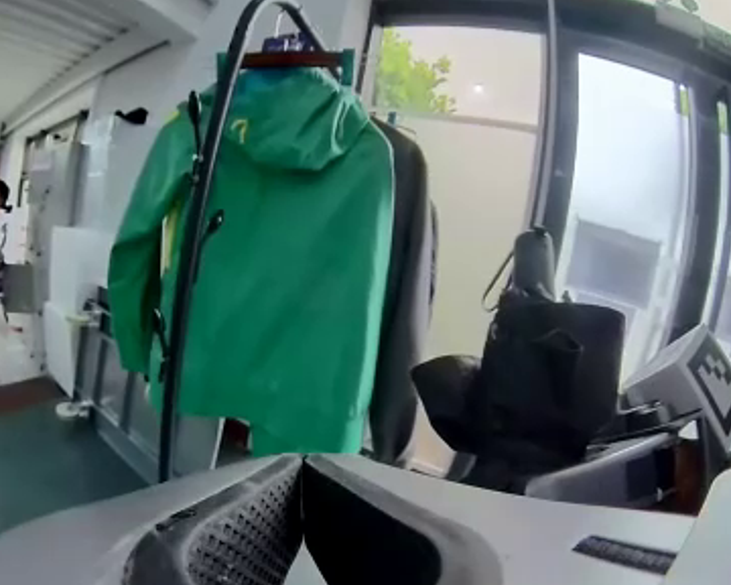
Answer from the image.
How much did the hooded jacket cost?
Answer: I can't tell the jacket's price from the photo.
how much farther is the spot at pixel (291, 421) compared to the spot at pixel (561, 368)
Use mm. No need to be exact. Write numbers in words.
Answer: Three hundred twenty-one millimetres
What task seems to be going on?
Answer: The gripper seems to be facing clothes on a rack, perhaps to handle them, but the exact task isn't clear.
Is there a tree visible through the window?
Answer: Yes, green leaves can be seen through the window.
depth from camera for the rack pole at pixel (189, 273)
Use mm. No need to be exact. Write numbers in words.
Answer: Three hundred seventy-four millimetres
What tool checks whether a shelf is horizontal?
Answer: A spirit level
